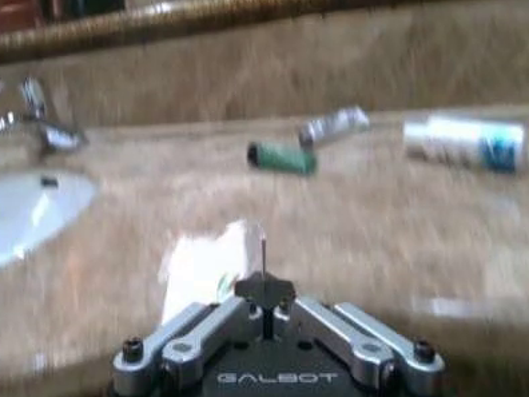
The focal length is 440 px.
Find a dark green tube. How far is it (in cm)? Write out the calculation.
Location: (270, 158)
Edge pixels: (247, 154), (316, 163)
Size in the image = sqrt((316 - 247)**2 + (163 - 154)**2) = 70 px
Real size ~ 10.1 cm
Distance from the camera = focal length * real size / size in the image = 440 * 10.1 / 70 = 63.5 cm
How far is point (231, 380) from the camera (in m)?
0.13
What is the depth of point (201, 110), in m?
0.83
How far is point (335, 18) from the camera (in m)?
0.70
